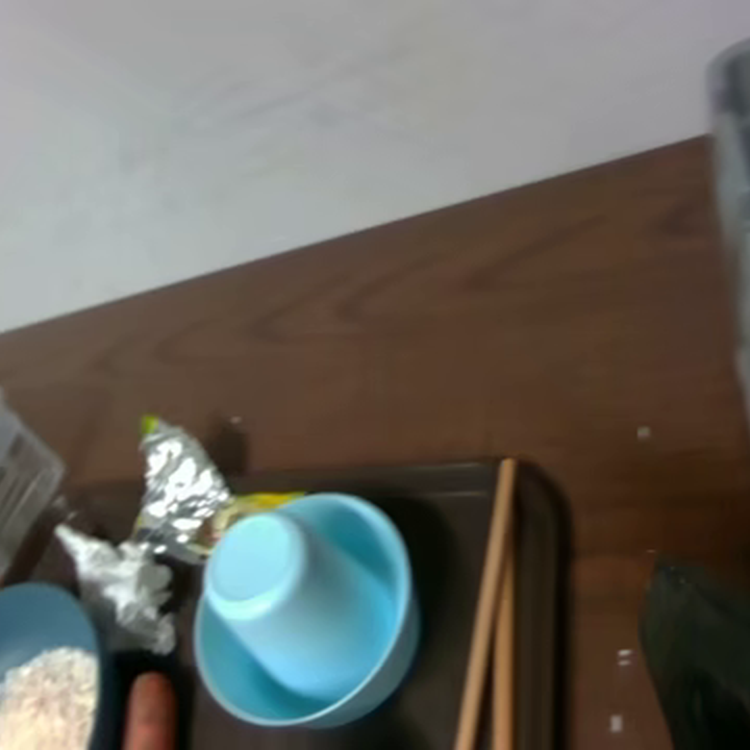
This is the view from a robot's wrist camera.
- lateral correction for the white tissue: Left.
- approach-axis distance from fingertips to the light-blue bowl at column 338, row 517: 9.0 inches.
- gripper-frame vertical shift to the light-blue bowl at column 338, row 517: Down 6.0 inches.
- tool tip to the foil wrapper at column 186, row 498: 15.0 inches.
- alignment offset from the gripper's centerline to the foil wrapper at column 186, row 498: Left 3.1 inches, then down 7.9 inches.
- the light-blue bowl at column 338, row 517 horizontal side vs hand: Right.
